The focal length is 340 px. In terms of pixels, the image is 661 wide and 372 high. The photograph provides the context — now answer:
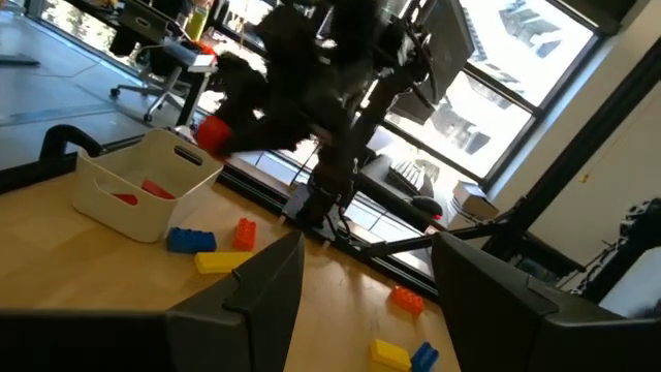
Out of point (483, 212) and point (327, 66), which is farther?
point (483, 212)

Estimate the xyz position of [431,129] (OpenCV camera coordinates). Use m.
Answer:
(1.011, -0.617, 3.462)

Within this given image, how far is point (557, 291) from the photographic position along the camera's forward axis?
0.213ft

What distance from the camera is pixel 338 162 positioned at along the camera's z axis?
66.5 centimetres

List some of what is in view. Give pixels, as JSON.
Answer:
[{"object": "white bin", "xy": [145, 186]}]

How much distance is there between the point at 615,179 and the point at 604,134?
2968 millimetres

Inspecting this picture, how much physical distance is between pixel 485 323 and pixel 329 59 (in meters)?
0.31

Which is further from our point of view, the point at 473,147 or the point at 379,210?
the point at 473,147

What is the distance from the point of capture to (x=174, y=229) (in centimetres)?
48.2

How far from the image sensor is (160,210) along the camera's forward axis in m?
0.43

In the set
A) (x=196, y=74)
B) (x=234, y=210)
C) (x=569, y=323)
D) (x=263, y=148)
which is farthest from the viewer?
(x=196, y=74)

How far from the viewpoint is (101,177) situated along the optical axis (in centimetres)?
41.2

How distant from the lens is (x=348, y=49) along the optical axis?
348mm

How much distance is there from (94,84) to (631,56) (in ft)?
14.98

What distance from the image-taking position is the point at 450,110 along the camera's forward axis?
11.090 ft

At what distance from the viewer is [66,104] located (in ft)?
8.00

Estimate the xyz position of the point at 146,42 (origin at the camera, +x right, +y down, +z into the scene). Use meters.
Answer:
(-1.055, -0.822, 1.859)

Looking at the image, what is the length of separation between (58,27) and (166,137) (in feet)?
12.94
